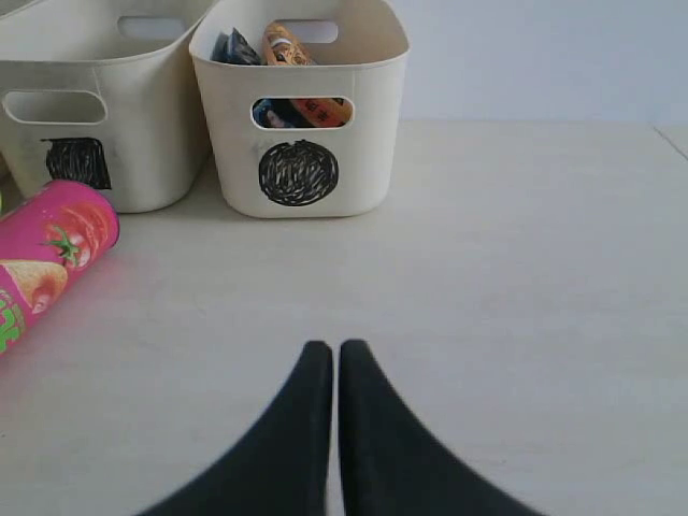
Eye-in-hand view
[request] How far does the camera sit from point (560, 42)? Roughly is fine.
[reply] I'd estimate 61cm.
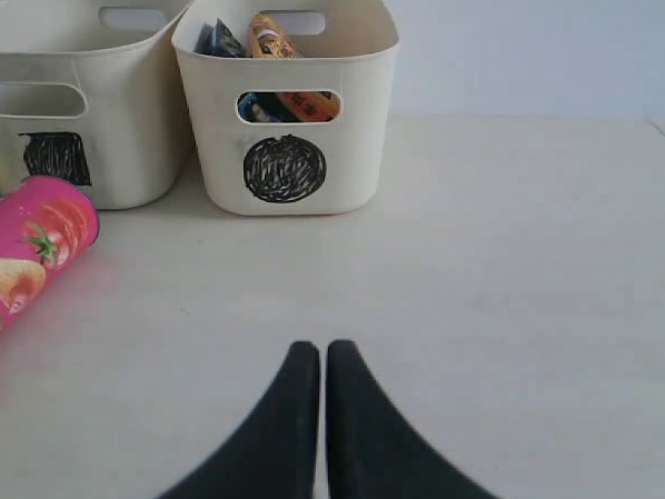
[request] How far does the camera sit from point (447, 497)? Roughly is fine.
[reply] I'd estimate 6cm.
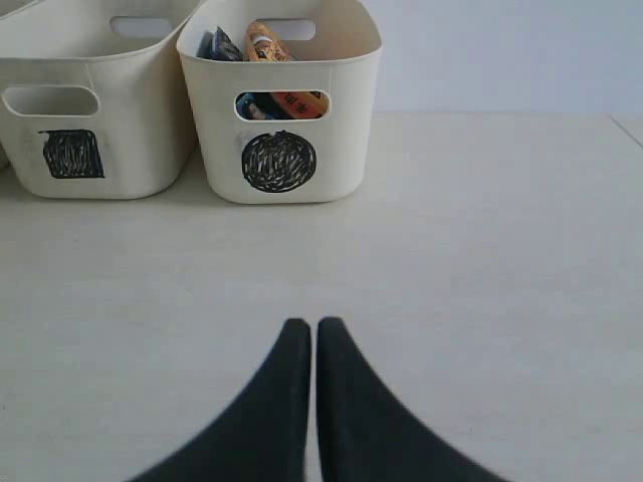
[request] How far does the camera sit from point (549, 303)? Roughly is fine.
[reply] I'd estimate 38cm.
